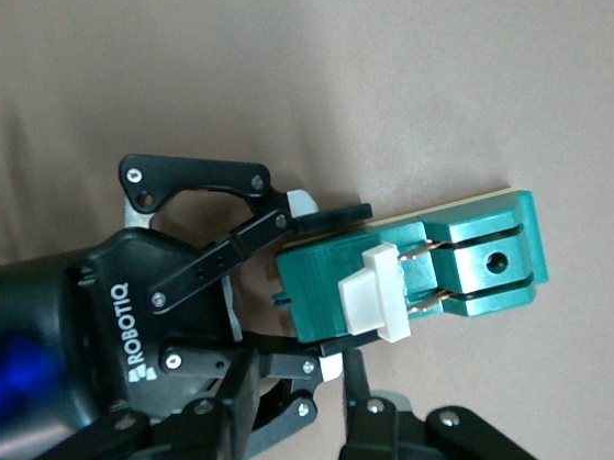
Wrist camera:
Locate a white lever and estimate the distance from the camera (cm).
(371, 294), 16.6 cm
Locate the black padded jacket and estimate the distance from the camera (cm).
I can't spot any black padded jacket.
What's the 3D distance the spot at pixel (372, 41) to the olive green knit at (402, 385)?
I'd need a view that shows the olive green knit, and this one doesn't.
